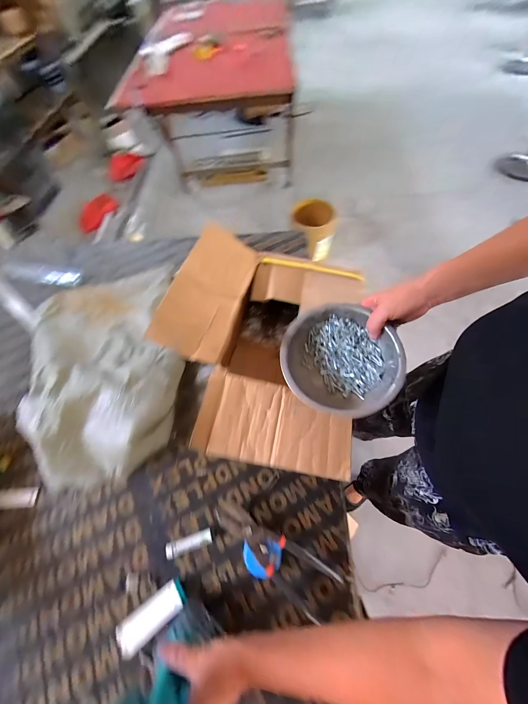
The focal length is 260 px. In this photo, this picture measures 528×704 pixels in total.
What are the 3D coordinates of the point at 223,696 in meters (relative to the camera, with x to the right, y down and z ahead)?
(-0.049, 0.422, 0.319)

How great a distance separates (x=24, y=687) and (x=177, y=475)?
393 mm

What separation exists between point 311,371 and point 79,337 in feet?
2.076

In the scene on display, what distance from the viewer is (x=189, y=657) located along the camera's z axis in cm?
34.1

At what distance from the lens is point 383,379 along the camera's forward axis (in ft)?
1.363

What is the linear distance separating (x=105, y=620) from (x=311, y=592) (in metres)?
0.377

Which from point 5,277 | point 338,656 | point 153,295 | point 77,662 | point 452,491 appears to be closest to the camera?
point 338,656

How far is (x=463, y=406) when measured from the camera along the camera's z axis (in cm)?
38.6

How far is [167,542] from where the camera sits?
0.513m

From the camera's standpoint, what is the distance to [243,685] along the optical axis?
1.044ft

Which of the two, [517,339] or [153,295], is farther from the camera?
[153,295]

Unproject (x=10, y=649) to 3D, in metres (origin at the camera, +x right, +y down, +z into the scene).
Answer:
(-0.447, 0.525, 0.459)

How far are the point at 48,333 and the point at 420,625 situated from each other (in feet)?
3.016

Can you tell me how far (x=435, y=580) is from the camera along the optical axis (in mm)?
1029

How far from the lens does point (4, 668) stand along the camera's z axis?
449 millimetres

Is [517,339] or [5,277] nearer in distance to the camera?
[517,339]

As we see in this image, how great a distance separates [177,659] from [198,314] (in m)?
0.541

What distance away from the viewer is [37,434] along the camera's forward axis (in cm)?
52.8

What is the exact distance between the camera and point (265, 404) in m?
0.473

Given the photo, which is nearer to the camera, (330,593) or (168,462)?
(330,593)

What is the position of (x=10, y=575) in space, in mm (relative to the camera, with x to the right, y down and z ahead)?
(-488, 432, 502)

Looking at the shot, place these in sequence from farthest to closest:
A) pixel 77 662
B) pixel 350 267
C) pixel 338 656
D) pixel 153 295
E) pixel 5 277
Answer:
pixel 350 267 > pixel 5 277 > pixel 153 295 > pixel 77 662 > pixel 338 656

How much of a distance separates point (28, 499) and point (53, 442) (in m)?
0.175
